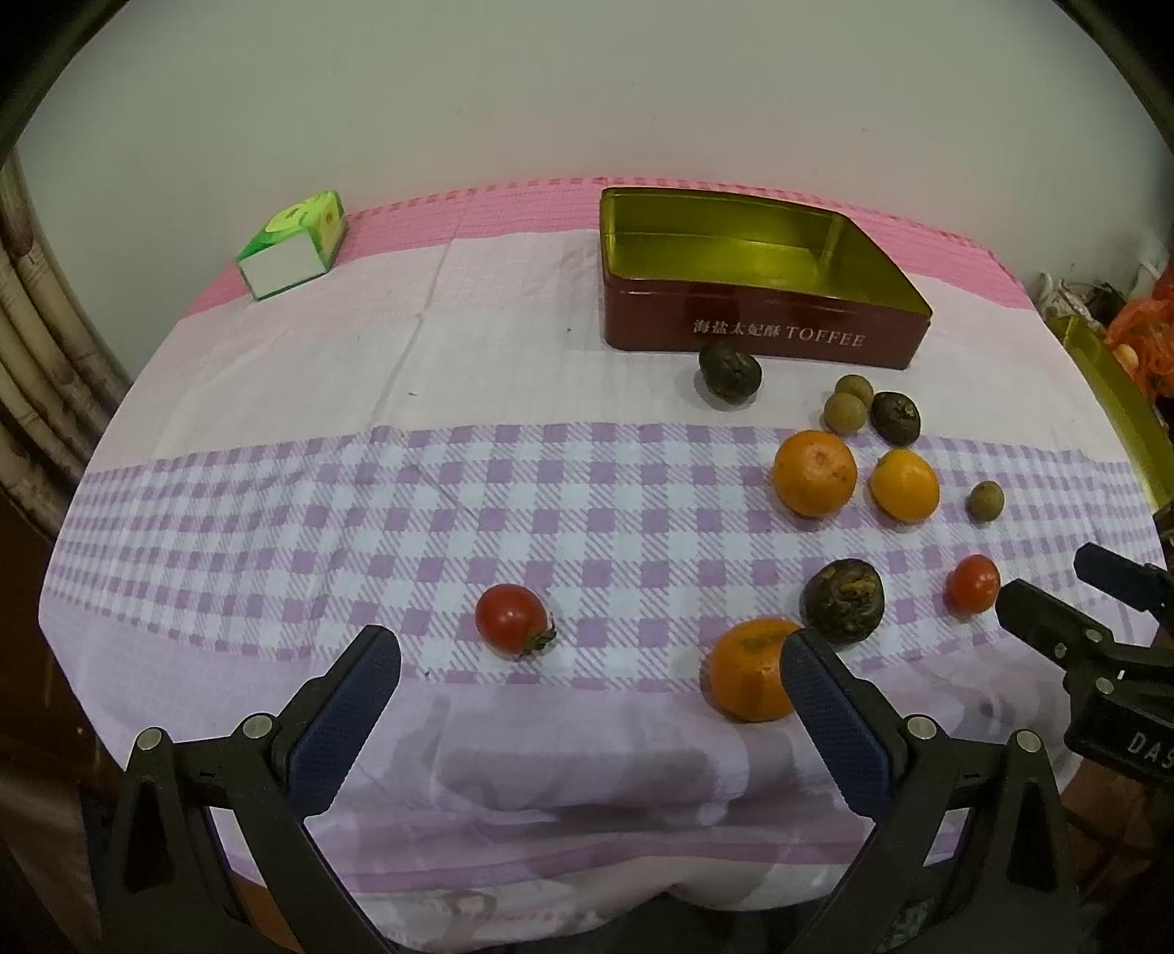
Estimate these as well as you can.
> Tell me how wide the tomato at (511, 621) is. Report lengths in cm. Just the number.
2.6
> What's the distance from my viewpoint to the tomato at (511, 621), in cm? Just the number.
16.2
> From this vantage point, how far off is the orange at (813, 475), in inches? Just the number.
7.3
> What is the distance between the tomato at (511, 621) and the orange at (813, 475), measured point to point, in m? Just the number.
0.143
